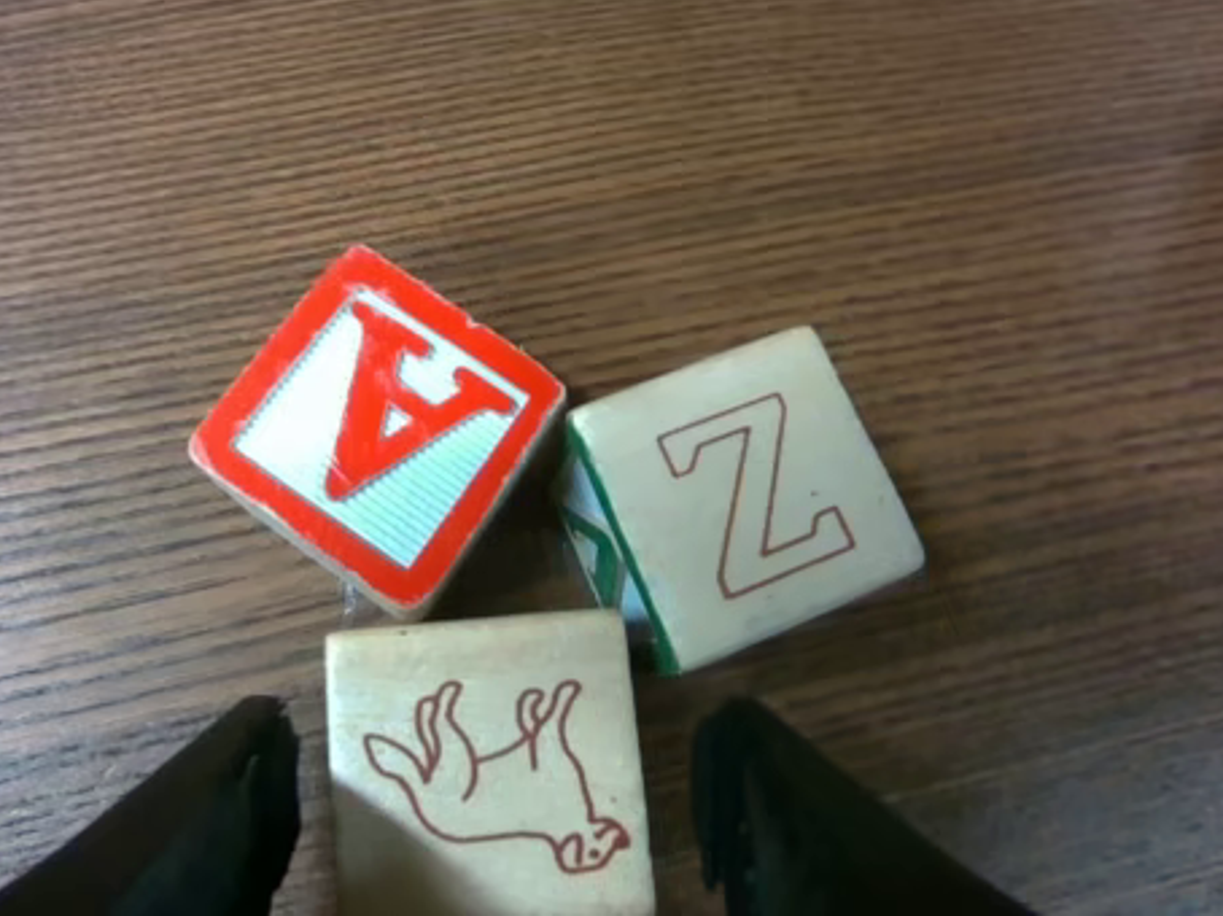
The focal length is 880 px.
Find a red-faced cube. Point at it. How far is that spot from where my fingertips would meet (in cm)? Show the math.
Where the fingertips would meet: pixel (505, 743), depth ≈ 9.5 cm
Red-faced cube: pixel (375, 427), depth ≈ 9.2 cm
Forward = object depth − fingertip depth = 9.2 − 9.5 = -0.3 cm
Right of the fingertips ≈ -1.4 cm
Down from the fingertips ≈ -3.4 cm
Straight-line distance = √(forward² + right² + down²) = √((-0.3)² + (-1.4)² + (-3.4)²) = 3.7 cm
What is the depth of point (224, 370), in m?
0.124
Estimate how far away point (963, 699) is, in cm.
12.0
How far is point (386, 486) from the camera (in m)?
0.091
